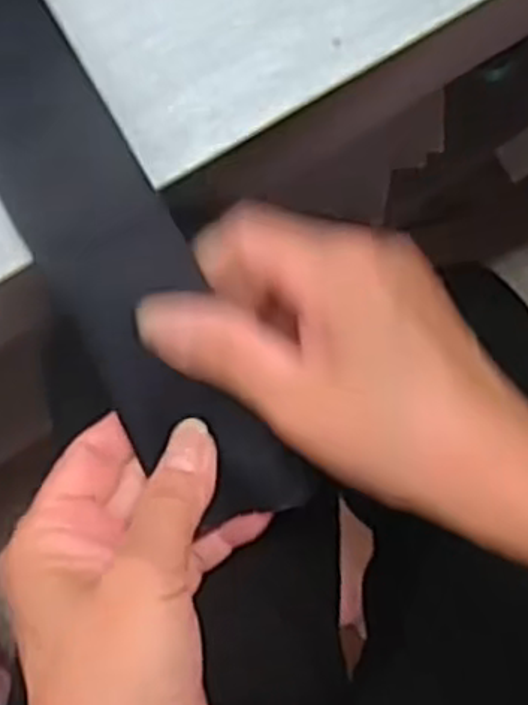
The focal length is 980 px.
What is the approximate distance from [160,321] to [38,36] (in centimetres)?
11.8

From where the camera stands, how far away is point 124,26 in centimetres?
36.1

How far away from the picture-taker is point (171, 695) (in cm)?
28.9

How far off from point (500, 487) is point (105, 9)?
22.2 cm

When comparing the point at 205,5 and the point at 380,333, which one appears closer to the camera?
the point at 380,333

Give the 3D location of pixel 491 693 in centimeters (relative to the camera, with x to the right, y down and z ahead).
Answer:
(11.3, 16.9, 49.9)

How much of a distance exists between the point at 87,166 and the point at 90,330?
0.059 m

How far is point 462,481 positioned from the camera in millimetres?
299

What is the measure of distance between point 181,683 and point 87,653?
2.9cm

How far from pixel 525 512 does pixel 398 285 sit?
0.079 meters

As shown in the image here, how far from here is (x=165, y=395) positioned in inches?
13.43

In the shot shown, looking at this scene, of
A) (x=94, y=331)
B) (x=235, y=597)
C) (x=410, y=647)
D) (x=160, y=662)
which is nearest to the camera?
(x=160, y=662)

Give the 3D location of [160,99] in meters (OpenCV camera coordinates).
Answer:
(-0.039, -0.095, 0.363)

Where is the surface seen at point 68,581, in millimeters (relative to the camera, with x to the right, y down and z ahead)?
(-60, 70, 302)

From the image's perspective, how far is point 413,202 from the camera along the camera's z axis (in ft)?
3.374

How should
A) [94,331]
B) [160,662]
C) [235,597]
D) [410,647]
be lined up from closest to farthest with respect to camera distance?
[160,662], [94,331], [235,597], [410,647]

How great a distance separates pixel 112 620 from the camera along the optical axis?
0.949ft

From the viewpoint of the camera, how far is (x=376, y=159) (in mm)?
897

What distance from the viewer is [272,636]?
1.286ft

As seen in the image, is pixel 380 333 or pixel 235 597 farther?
pixel 235 597

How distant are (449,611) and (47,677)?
0.888 ft

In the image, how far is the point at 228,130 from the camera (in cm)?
36.4
